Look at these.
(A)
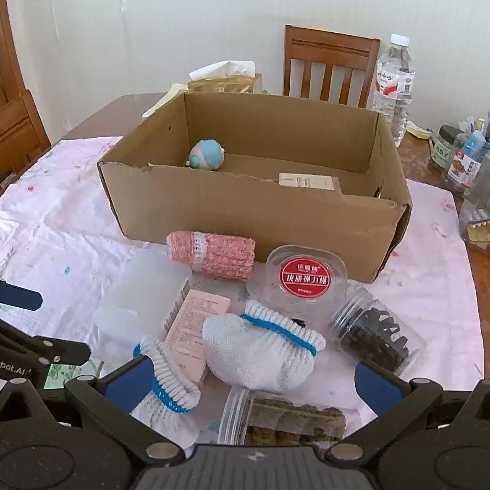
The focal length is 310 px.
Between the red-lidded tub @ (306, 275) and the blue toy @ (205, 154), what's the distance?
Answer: 0.242 m
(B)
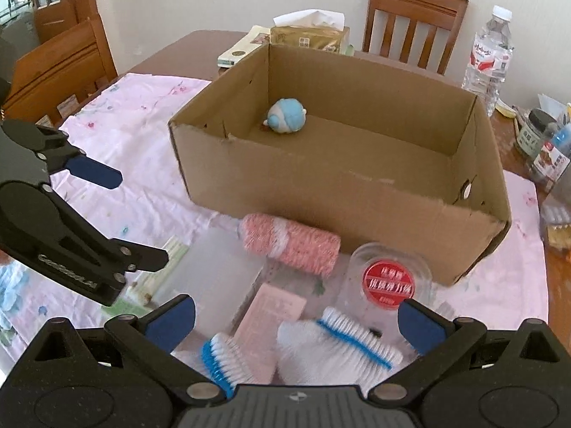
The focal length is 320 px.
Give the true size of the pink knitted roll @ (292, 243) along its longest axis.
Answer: 0.081 m
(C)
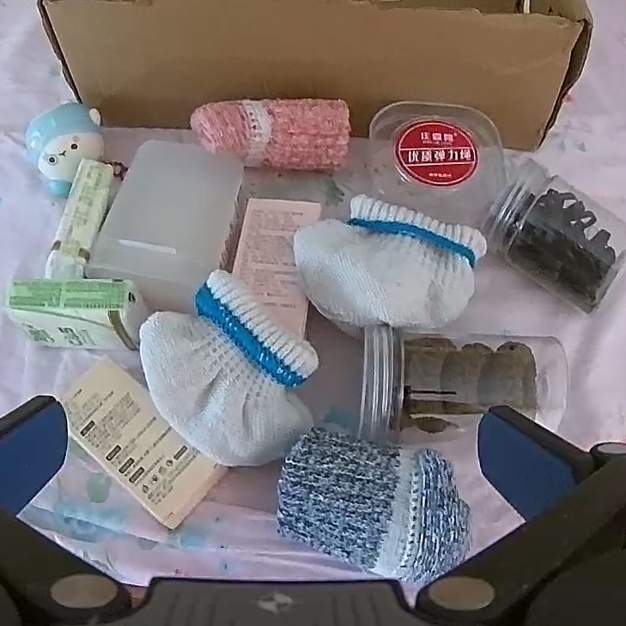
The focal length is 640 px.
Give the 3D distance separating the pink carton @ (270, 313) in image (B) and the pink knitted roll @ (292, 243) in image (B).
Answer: 0.056 m
